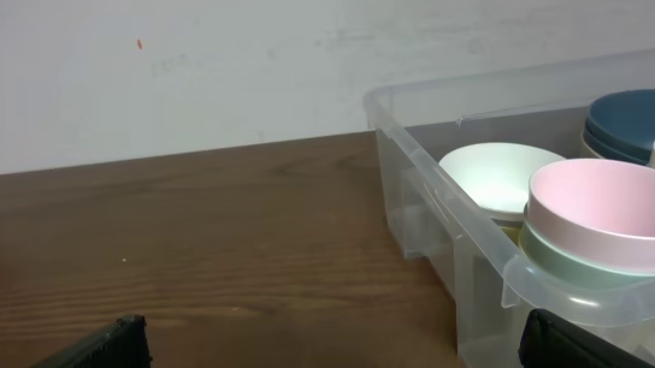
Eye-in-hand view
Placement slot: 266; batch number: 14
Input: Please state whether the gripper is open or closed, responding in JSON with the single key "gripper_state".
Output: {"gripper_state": "open"}
Input: How far does the surface at x=411, y=180 lie from the point of view of this shot? (Unit: centimeters) Return JSON.
Output: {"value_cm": 26.7}
Input: How much distance lies between the pink cup at x=619, y=206 and the white wall at x=180, y=60, point to point? (Unit: centimeters) Return JSON.
Output: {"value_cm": 51.7}
Input: Seen from the camera, which is farther off, the pink cup at x=619, y=206 or the white wall at x=180, y=60? Return JSON.
Output: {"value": "white wall"}
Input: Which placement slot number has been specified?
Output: The specified placement slot is number 266.
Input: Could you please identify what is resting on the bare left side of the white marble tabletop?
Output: The tabletop is not white marble but brown with a wood-grain appearance, and no object rests on its bare left side.
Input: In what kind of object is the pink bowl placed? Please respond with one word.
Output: Bin
